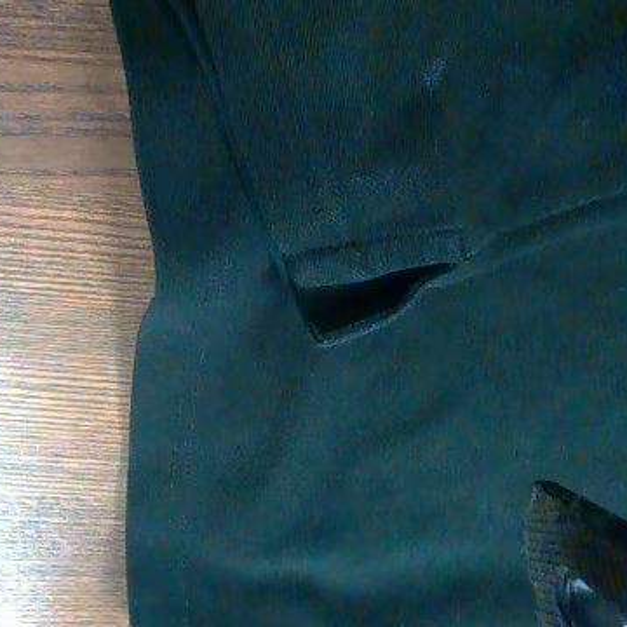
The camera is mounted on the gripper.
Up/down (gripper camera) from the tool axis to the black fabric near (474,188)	up
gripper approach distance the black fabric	3 inches
